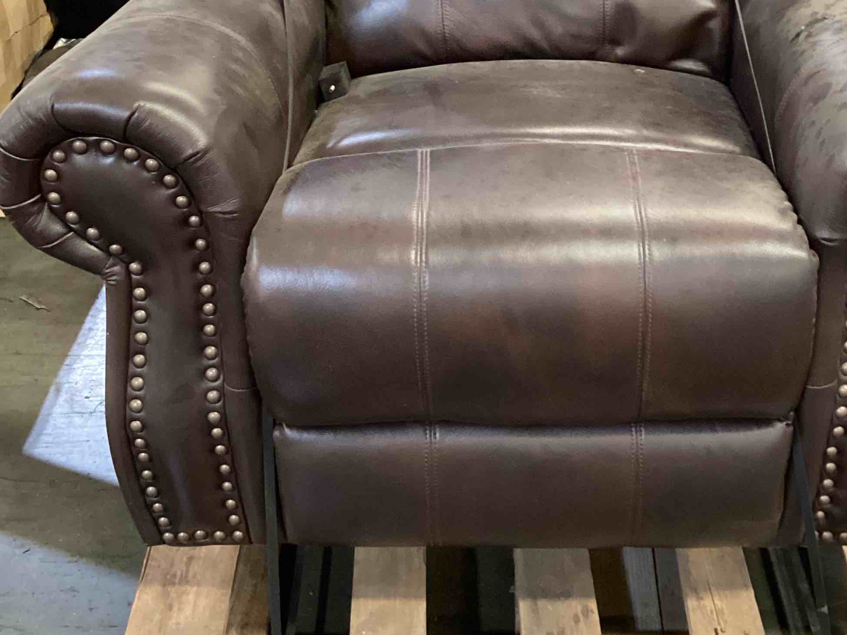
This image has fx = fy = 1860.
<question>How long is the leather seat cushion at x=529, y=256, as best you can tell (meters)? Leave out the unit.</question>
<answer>0.62</answer>
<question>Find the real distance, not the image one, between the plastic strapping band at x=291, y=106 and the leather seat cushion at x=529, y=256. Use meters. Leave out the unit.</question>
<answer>0.41</answer>
